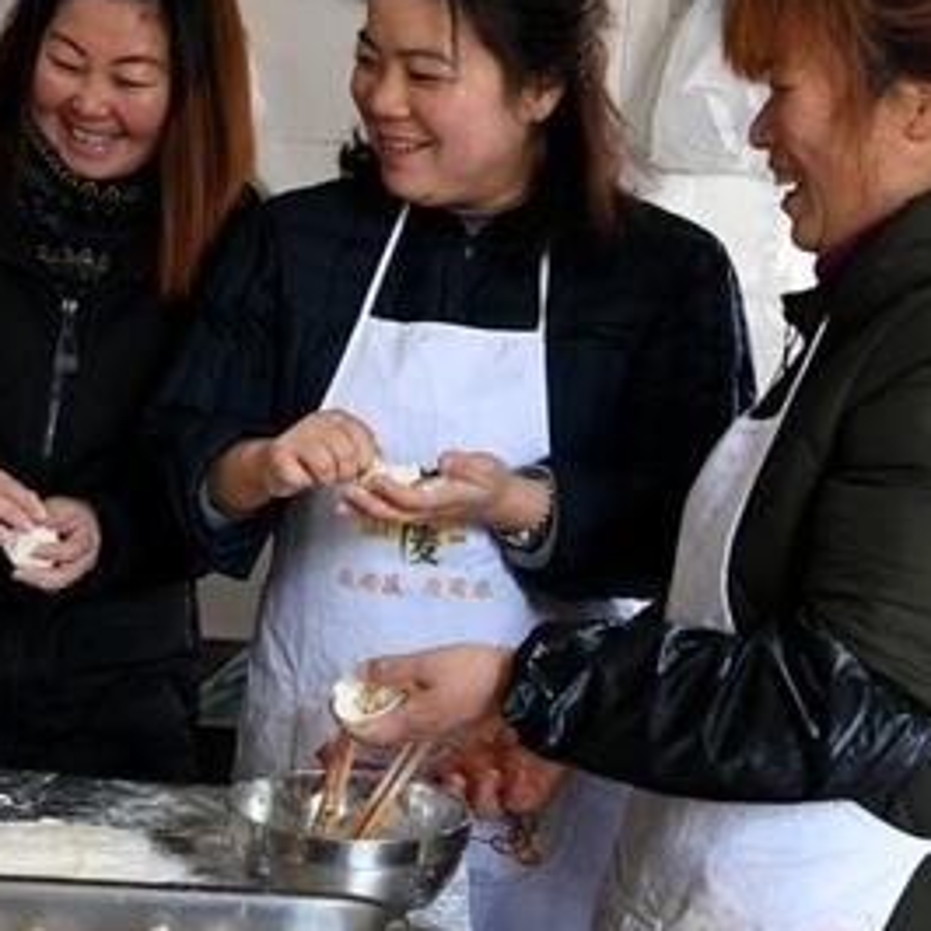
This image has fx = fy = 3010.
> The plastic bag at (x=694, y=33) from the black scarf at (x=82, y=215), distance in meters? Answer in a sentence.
They're about 1.07 m apart.
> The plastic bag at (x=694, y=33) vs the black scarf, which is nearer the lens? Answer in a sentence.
The black scarf is the nearer one.
